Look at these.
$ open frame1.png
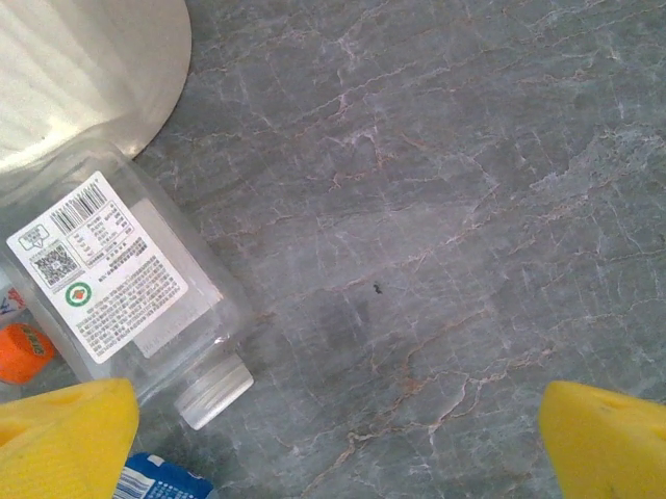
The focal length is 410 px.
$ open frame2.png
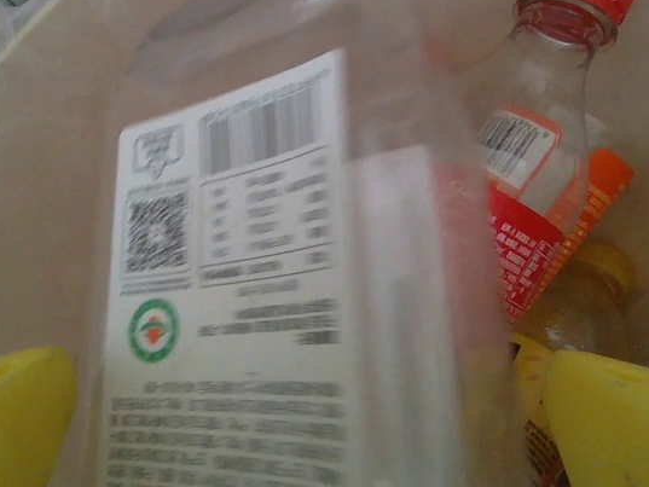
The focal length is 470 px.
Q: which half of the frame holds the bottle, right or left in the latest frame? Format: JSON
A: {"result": "right"}
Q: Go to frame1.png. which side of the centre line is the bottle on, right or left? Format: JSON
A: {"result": "left"}
